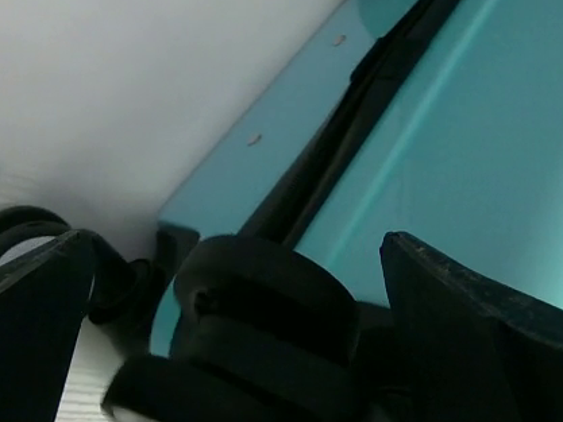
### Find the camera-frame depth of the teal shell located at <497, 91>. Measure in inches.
8.2

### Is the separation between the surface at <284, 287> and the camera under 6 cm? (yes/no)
No

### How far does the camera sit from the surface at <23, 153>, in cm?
26.3

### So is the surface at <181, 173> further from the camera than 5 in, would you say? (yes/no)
Yes

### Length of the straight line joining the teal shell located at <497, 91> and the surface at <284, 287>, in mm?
133

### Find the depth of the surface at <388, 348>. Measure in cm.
15.2

